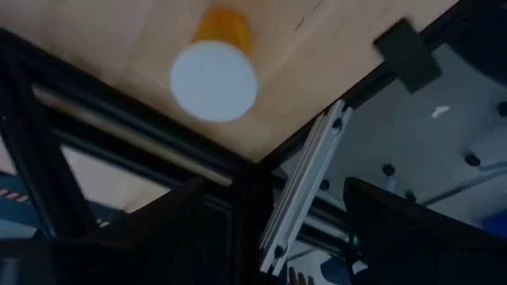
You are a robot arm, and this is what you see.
How wide is the white cap from the gripper's point of view? Report lengths in cm.
Answer:
4.4 centimetres
In this picture, how far from the camera is the white cap? Report lengths in cm.
Answer:
12.8 centimetres
